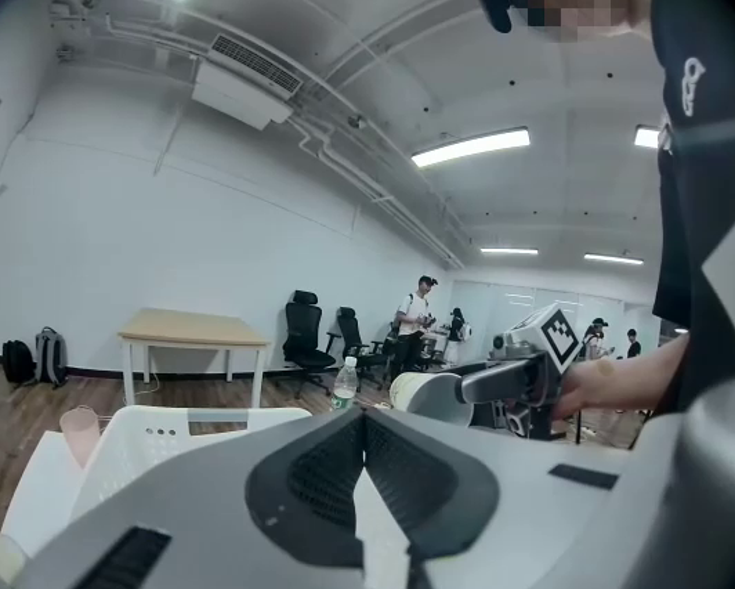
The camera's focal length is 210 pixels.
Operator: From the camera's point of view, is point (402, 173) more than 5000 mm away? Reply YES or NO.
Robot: NO
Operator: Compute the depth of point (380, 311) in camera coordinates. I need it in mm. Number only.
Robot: 3957
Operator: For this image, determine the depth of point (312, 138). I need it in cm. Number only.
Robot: 223.5
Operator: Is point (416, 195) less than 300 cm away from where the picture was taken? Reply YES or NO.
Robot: NO
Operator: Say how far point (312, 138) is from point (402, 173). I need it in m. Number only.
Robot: 1.768
